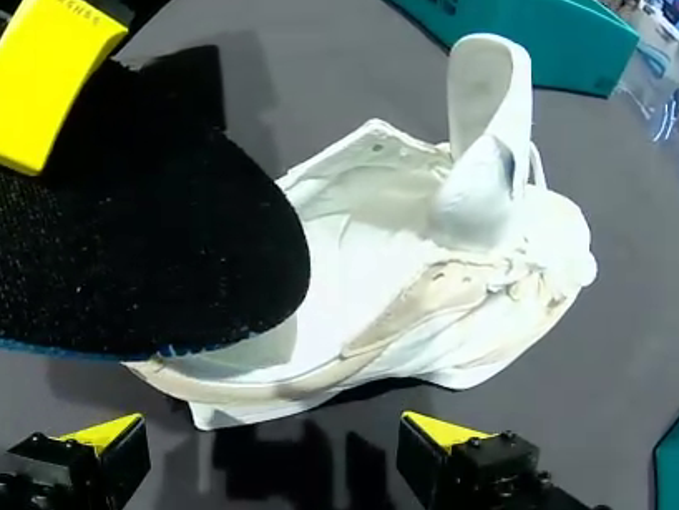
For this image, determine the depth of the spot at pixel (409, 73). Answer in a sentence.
Its depth is about 348 millimeters.
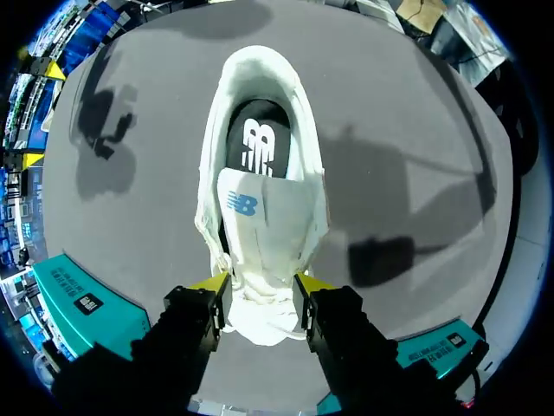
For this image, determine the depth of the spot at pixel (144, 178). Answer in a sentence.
Its depth is about 212 millimeters.
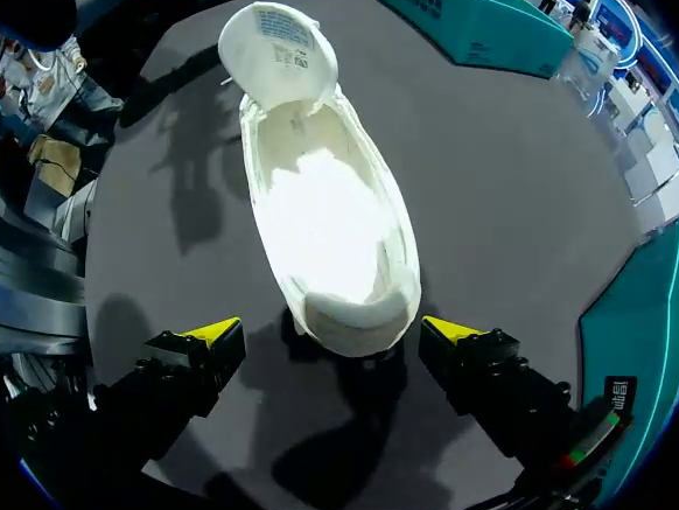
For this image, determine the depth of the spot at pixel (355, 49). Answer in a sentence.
Its depth is about 285 millimeters.
